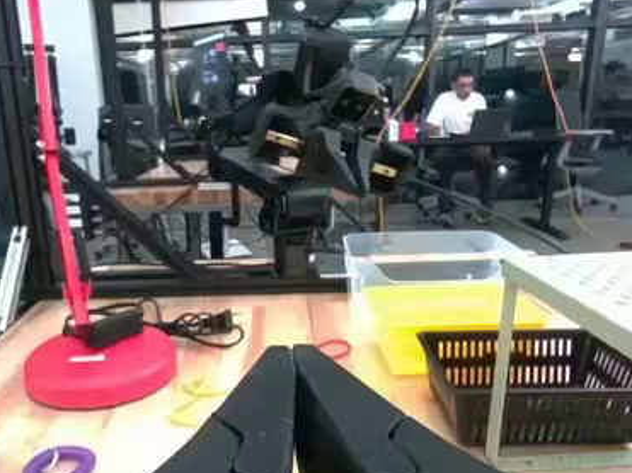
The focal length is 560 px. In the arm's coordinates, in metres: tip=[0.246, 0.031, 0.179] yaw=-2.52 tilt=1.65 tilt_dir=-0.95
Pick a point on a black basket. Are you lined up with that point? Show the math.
Black basket: pixel (583, 397)
Going straight down, the gripper lands: below the image
Gap right in the image ≈ 0.214 m
Gap up in the image ≈ 0.253 m
Image right, in the arm's axes = (cos(yaw), sin(yaw)) = (cos(-2.52), sin(-2.52)) = (-0.813, -0.582)
Image up, in the arm's axes = (-sin(yaw), cos(yaw)) = (0.582, -0.813)
Move = gap right × image right + gap up × image up = 0.214 × (-0.813, -0.582) + 0.253 × (0.582, -0.813) = (-0.027, -0.330) m
New position = tip + move = (0.246, 0.031) + (-0.027, -0.330) = (0.219, -0.299) m
Distance to move = √((-0.027)² + (-0.330)²) = 0.331 m
Lined up (within 0.02 m)? 0.331 ≥ 0.02, so no
